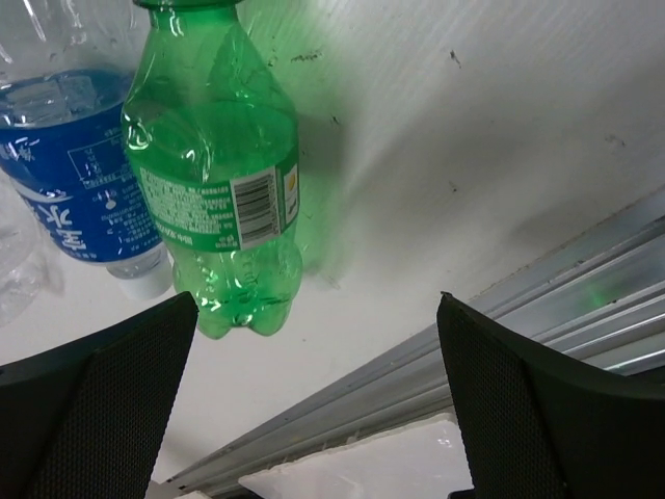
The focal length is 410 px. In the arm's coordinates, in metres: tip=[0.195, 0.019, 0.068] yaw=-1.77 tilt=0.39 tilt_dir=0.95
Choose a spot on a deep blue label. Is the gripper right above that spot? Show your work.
Deep blue label: at (70, 171)
Where the gripper would land: (363, 212)
Error right in the image ~ -0.101 m
Error up in the image ~ 0.033 m
Image right, in the arm's axes = (cos(yaw), sin(yaw)) = (cos(-1.77), sin(-1.77)) = (-0.198, -0.980)
Image up, in the arm's axes = (-sin(yaw), cos(yaw)) = (0.980, -0.198)
Move = error right * image right + error up * image up = -0.101 * (-0.198, -0.980) + 0.033 * (0.980, -0.198) = (0.052, 0.092) m
Goal = tip + move = (0.195, 0.019) + (0.052, 0.092) = (0.247, 0.111) m
Length of the move = sqrt(0.052**2 + 0.092**2) = 0.106 m
Lined up (within 0.02 m)? 0.106 >= 0.02, so no
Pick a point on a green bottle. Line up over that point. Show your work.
Green bottle: at (211, 122)
Where the gripper would land: (363, 212)
Error right in the image ~ -0.043 m
Error up in the image ~ 0.055 m
Image right, in the arm's axes = (cos(yaw), sin(yaw)) = (cos(-1.77), sin(-1.77)) = (-0.198, -0.980)
Image up, in the arm's axes = (-sin(yaw), cos(yaw)) = (0.980, -0.198)
Move = error right * image right + error up * image up = -0.043 * (-0.198, -0.980) + 0.055 * (0.980, -0.198) = (0.062, 0.031) m
Goal = tip + move = (0.195, 0.019) + (0.062, 0.031) = (0.257, 0.050) m
Length of the move = sqrt(0.062**2 + 0.031**2) = 0.069 m
Lined up before the move (within 0.02 m)? 0.069 >= 0.02, so no
